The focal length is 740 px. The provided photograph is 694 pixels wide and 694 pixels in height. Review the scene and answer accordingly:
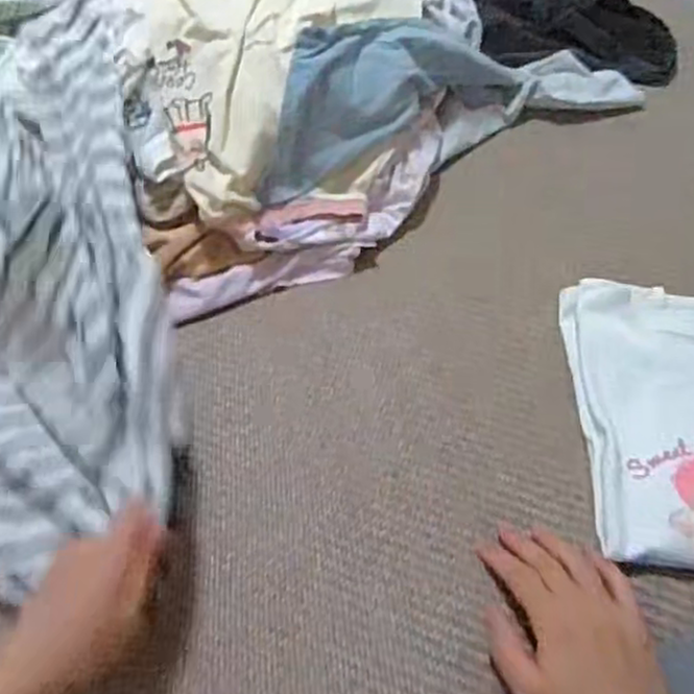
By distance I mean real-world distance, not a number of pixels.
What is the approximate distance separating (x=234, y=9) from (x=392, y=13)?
171 millimetres

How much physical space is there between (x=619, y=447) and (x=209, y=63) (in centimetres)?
48.4

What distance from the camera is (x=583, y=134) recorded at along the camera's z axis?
835 mm

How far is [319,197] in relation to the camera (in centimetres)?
71.3

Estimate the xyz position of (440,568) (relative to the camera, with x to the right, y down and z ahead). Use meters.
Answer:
(0.063, 0.150, 0.545)

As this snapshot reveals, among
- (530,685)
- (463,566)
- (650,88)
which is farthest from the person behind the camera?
(650,88)

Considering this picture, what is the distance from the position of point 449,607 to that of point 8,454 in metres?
0.335

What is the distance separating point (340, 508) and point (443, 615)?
0.328 ft

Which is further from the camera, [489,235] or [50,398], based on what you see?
[489,235]

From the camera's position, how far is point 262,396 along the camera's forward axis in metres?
0.633

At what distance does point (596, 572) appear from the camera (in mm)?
529

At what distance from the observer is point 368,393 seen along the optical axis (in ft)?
2.091

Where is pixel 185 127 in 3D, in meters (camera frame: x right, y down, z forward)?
(-0.150, -0.202, 0.660)

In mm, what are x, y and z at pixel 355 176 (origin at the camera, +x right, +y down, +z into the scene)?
(8, -169, 728)

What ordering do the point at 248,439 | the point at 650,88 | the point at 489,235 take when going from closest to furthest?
the point at 248,439 → the point at 489,235 → the point at 650,88

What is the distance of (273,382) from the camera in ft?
2.108

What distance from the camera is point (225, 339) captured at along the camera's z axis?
0.664m

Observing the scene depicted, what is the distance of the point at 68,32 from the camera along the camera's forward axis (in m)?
0.655

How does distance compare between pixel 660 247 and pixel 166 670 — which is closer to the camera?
pixel 166 670

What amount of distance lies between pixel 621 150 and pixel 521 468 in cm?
42.0

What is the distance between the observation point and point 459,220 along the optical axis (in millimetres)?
769

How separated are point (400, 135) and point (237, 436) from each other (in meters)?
0.344

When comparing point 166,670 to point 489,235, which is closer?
point 166,670
